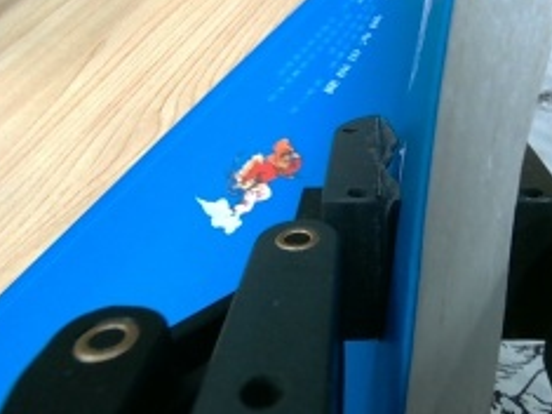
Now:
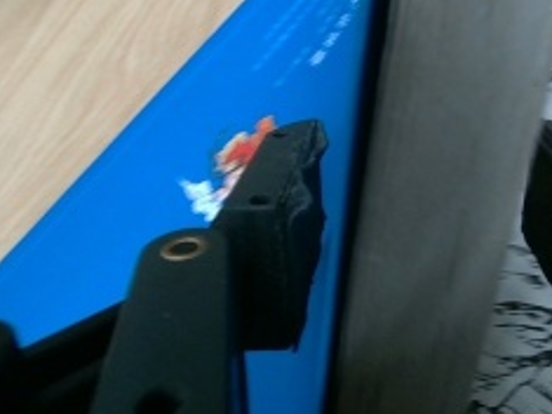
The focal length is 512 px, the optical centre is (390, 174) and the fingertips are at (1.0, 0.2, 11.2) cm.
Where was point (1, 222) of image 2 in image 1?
[16, 260]
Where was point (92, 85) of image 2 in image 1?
[126, 133]
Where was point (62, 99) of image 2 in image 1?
[93, 144]
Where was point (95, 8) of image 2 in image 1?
[138, 61]
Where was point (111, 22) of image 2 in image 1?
[153, 75]
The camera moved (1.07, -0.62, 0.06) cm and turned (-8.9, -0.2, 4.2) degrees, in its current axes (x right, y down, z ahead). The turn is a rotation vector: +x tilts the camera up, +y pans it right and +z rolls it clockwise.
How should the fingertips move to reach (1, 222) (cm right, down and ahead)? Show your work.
Match in image 1: (16, 260)
Lens distortion: small
With the camera's turn undone = (16, 260) rotated by (8.9, 0.2, -4.2) degrees = (30, 206)
Parallax in x = 30 - 1 = 29 px
Pixels from centre = 30 - 390 = -360 px
Depth = (focal length * move right - pixels from centre * move ahead) / parallax = (512 * 1.07 - (-360) * 0.06) / 29 = (547.84 - (-21.6)) / 29 = 569.44 / 29 = 19.6 cm
Right of the camera ≈ -15.1 cm
Down from the camera ≈ 1.9 cm
Offset = (right, down, depth) - fingertips = (-15.1, 1.9, 19.6) - (1.0, 0.2, 11.2) = (-16.1, 1.7, 8.4) cm
Between the fingers? no
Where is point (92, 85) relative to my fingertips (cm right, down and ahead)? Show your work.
Match in image 1: (126, 133)
Lens distortion: small
With the camera's turn undone = (126, 133) rotated by (8.9, 0.2, -4.2) degrees = (117, 72)
Parallax in x = 117 - 92 = 25 px
Pixels from centre = 117 - 390 = -273 px
Depth = (focal length * move right - pixels from centre * move ahead) / parallax = (512 * 1.07 - (-273) * 0.06) / 25 = (547.84 - (-16.38)) / 25 = 564.22 / 25 = 22.6 cm
Right of the camera ≈ -13.3 cm
Down from the camera ≈ -4.0 cm
Offset = (right, down, depth) - fingertips = (-13.3, -4.0, 22.6) - (1.0, 0.2, 11.2) = (-14.3, -4.2, 11.4) cm
Between the fingers? no
